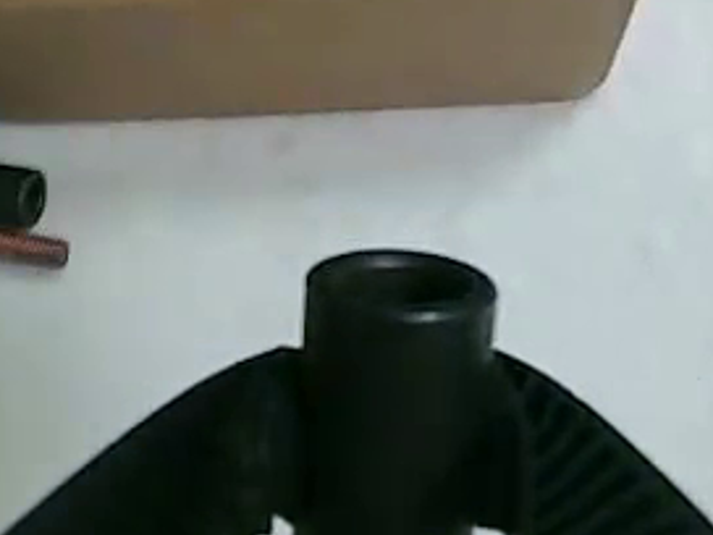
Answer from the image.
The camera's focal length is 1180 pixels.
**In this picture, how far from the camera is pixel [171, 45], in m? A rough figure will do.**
0.32m

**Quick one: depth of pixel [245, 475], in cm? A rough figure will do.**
12cm

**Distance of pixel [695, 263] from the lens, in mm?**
330mm

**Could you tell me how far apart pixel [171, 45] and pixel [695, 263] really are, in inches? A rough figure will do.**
6in

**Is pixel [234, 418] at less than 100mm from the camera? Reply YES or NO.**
NO

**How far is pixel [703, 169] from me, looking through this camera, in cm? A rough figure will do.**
34cm

